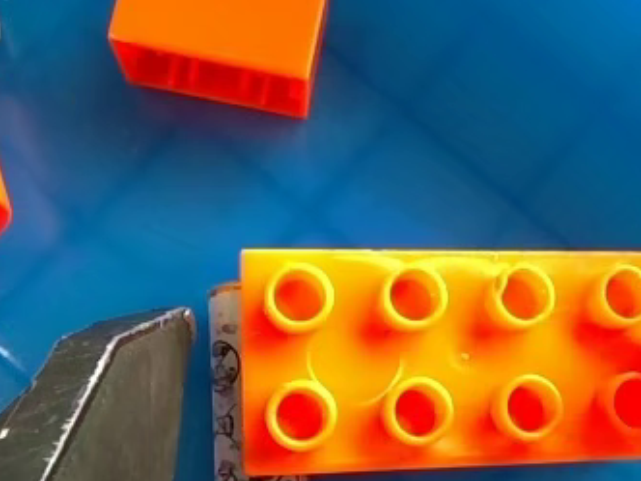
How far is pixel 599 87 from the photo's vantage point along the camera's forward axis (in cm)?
13.9

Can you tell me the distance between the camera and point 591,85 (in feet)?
0.457

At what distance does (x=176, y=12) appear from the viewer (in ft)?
0.390

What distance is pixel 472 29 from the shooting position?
5.54 inches

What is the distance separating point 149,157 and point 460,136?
0.174ft

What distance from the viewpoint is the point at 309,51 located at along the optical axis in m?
0.119

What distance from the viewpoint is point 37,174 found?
0.127 meters

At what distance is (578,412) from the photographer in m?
0.100

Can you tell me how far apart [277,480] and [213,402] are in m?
0.017

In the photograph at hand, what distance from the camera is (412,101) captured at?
136 millimetres

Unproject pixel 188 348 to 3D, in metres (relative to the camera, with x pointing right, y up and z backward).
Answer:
(-0.018, -0.015, -0.107)

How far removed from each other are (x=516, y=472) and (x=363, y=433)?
1.30 inches

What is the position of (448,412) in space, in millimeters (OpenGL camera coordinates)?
(17, -22, -96)

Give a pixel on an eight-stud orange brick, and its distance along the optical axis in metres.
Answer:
[452, 385], 0.100 metres

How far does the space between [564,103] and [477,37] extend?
2.0cm
